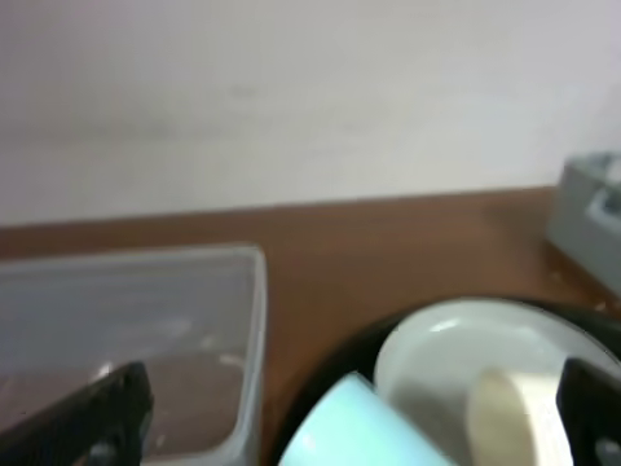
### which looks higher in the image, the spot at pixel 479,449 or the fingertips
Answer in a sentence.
The fingertips are higher in the image.

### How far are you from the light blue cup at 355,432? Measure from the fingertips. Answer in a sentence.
The distance separating the light blue cup at 355,432 from the fingertips is 0.14 meters.

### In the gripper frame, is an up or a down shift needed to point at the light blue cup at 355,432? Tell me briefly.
The gripper should go down.

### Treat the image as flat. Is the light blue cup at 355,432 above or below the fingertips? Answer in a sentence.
In the image, the light blue cup at 355,432 is below the fingertips.

